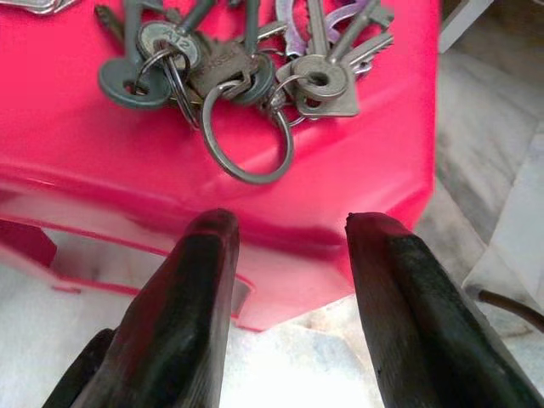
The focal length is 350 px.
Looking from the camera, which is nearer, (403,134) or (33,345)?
(403,134)

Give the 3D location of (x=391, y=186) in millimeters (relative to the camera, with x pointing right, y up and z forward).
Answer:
(44, 5, 126)

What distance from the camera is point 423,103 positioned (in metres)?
0.141

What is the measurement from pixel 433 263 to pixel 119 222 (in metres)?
0.092

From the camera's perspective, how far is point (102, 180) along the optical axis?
0.102 metres

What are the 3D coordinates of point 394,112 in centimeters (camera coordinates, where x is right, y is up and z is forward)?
(4.9, 3.5, 13.7)

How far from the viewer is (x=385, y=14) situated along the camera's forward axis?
0.460 ft

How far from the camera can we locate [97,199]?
102mm

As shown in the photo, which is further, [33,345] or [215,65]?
[33,345]

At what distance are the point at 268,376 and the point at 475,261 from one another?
0.448m

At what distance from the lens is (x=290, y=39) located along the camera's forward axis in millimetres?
122

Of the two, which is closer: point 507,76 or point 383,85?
point 383,85

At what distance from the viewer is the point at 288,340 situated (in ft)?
1.740

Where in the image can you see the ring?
[247,136]

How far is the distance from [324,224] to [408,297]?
0.053 meters

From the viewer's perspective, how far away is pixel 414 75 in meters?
0.146

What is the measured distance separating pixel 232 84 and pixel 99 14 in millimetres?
54

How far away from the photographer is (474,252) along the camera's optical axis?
2.183 ft
